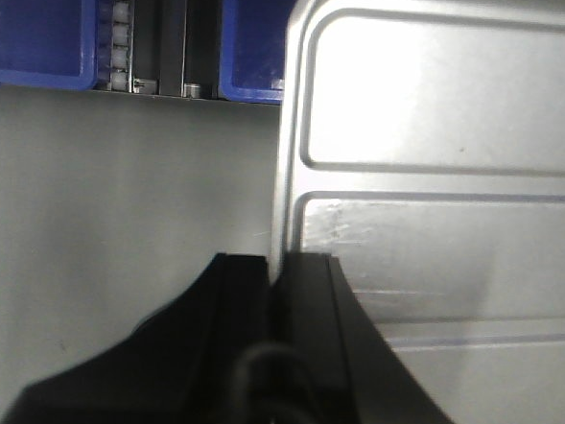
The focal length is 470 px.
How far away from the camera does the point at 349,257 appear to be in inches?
5.44

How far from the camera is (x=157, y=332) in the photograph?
0.077 meters

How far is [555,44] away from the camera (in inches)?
5.30

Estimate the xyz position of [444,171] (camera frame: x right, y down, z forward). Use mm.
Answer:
(47, -12, 137)

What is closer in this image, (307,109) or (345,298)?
(345,298)

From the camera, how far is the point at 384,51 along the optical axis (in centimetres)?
12.5

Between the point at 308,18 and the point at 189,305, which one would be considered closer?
the point at 189,305

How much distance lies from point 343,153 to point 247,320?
0.060m

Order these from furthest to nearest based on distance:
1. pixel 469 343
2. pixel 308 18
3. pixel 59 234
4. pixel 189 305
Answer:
pixel 59 234, pixel 469 343, pixel 308 18, pixel 189 305

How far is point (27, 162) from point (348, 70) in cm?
93.5

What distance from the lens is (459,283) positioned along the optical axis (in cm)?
14.8

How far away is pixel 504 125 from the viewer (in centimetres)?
13.7

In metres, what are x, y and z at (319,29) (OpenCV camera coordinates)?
(0.010, -0.048, 0.122)

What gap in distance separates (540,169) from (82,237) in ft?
3.026

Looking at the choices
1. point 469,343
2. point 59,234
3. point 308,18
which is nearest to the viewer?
point 308,18

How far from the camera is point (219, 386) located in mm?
73

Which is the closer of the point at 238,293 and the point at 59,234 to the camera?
the point at 238,293

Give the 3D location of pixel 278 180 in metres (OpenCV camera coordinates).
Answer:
(-0.001, -0.009, 0.128)

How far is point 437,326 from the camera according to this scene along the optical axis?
0.497 ft

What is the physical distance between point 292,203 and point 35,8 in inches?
33.67

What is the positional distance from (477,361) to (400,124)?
0.082 metres

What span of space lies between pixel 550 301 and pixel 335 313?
0.331 ft

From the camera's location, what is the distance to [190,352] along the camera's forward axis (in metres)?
0.072
